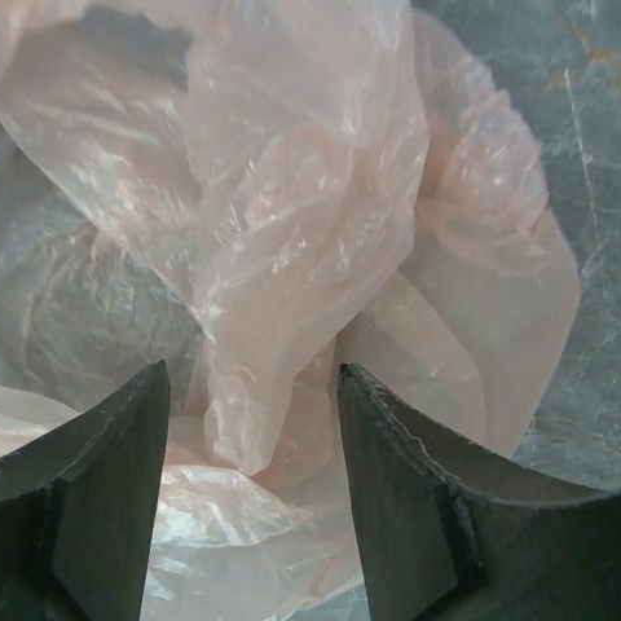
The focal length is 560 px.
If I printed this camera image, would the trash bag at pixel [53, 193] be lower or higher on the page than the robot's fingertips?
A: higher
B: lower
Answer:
A
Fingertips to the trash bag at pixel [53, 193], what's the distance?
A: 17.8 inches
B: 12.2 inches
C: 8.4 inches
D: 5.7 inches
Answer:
D
